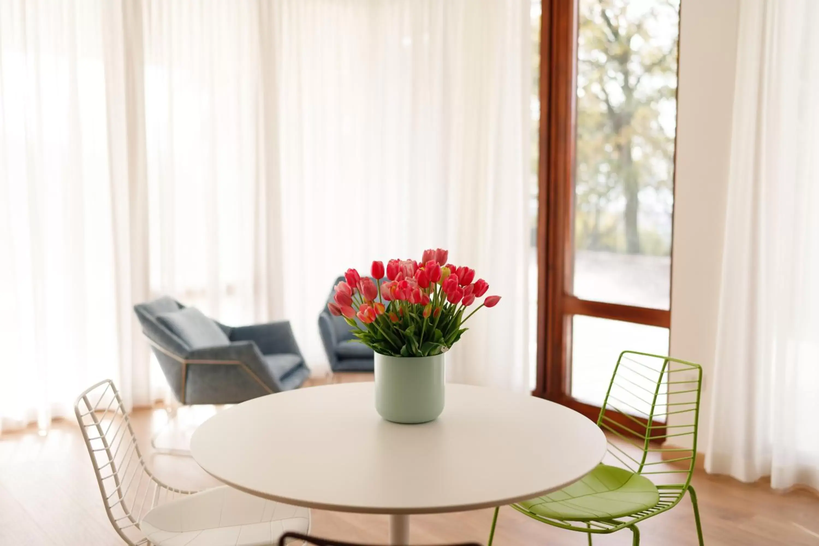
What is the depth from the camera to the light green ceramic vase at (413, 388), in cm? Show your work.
Edge pixels: (409, 357), (409, 424)
Physical size across the line of sight ≈ 19.2 cm
Size in the image = 424 − 357 = 67 px
Focal length ≈ 750 px
Distance = focal length × physical size ÷ size in the image = 750 × 19.2 ÷ 67 = 214.9 cm
